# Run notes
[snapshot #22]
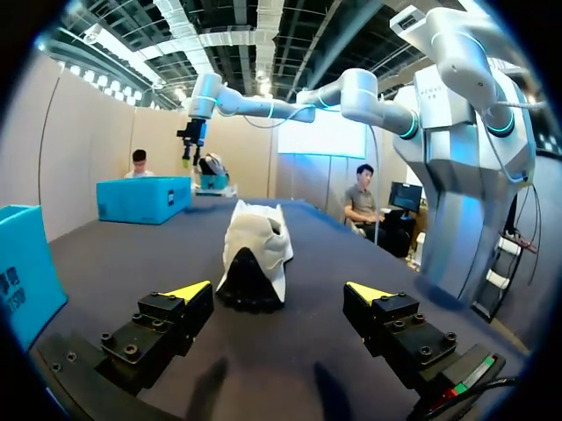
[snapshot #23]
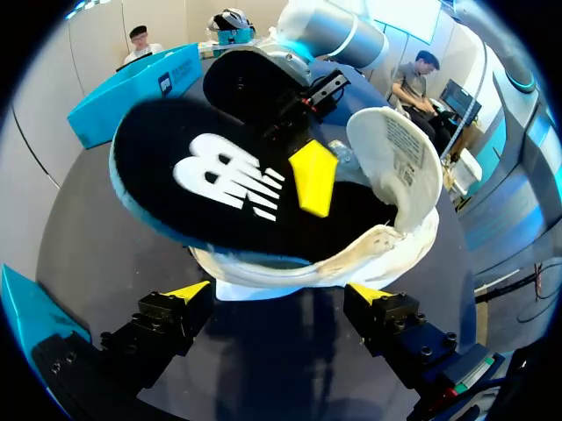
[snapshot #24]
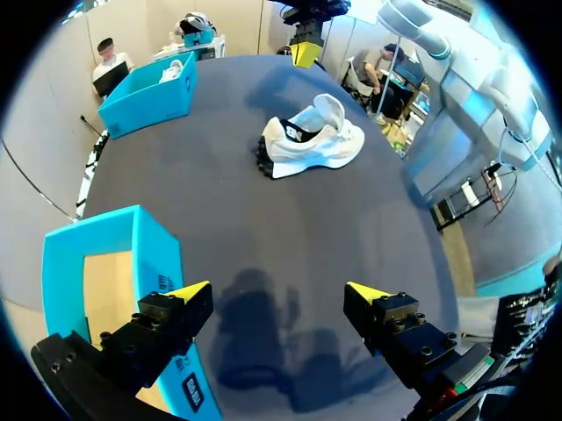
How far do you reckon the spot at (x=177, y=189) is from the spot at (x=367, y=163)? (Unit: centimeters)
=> 47.9
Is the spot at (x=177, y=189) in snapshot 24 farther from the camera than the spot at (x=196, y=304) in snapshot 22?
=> yes
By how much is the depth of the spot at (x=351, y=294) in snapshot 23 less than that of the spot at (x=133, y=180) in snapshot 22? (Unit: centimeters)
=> 34.8
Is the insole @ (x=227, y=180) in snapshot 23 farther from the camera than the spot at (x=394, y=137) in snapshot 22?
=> no
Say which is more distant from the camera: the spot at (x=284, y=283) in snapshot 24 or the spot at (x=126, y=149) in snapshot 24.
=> spot at (x=126, y=149) in snapshot 24
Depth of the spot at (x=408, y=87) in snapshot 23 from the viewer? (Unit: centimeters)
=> 111.0
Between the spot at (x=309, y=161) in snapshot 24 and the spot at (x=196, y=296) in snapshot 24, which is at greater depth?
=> spot at (x=309, y=161) in snapshot 24
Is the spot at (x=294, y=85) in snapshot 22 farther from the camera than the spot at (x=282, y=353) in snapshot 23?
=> yes
